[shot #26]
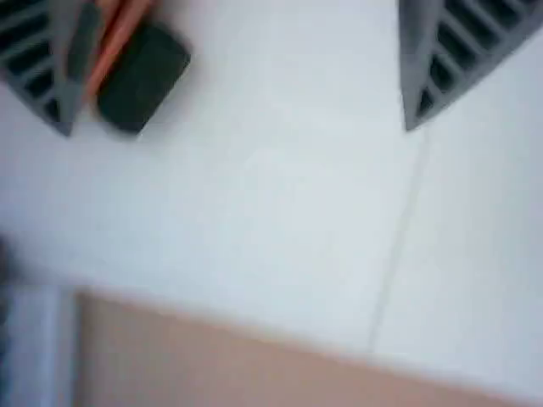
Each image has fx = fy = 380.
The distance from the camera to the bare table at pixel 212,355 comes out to 25.4 centimetres.
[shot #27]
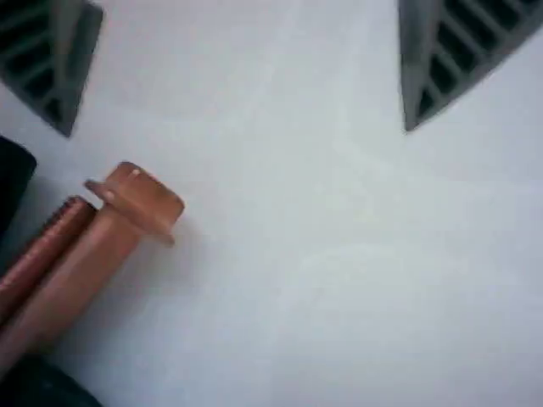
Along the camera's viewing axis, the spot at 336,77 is 16.3 centimetres out.
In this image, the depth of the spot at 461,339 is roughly 21.5 centimetres.
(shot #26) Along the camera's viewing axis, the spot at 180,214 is 27.8 centimetres out.
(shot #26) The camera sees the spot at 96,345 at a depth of 24.9 centimetres.
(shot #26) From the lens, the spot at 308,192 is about 28.6 centimetres away.
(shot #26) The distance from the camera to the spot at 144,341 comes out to 25.3 centimetres.
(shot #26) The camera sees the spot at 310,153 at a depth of 28.5 centimetres.
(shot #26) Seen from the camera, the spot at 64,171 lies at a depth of 27.6 centimetres.
